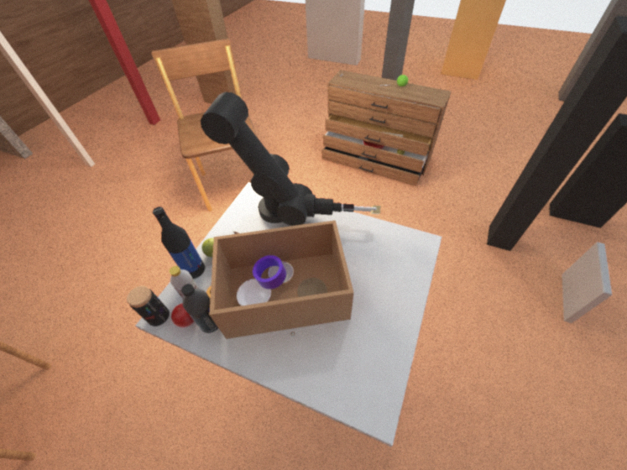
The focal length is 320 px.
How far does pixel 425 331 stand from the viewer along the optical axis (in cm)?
159.3

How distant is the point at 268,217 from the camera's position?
1.22 metres

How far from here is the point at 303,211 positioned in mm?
1125

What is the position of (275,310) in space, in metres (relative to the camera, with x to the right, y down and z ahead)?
(-0.102, 0.205, 0.871)

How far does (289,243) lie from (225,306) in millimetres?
279

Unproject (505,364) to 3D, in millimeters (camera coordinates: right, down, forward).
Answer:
(887, 599, 1479)

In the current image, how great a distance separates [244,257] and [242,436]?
32.14 inches

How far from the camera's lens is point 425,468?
1250mm

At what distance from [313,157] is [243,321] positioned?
180.1cm

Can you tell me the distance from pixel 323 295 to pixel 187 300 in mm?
358

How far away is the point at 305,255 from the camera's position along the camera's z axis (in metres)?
1.12

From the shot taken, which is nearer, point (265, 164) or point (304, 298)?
point (304, 298)

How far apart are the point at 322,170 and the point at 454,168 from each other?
37.54 inches

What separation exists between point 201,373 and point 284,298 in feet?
2.55

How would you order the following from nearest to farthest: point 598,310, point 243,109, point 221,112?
point 221,112 < point 243,109 < point 598,310

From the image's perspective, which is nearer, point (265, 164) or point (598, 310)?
point (265, 164)

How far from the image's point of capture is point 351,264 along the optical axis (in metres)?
1.11

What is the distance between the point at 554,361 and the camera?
148.0 cm

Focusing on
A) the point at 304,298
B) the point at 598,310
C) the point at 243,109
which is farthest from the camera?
the point at 598,310

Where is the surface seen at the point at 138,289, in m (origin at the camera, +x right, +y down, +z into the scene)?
(-0.499, 0.154, 0.919)

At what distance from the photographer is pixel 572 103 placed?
4.100ft

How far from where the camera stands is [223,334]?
937 millimetres

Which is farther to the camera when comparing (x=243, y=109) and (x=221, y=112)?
(x=243, y=109)
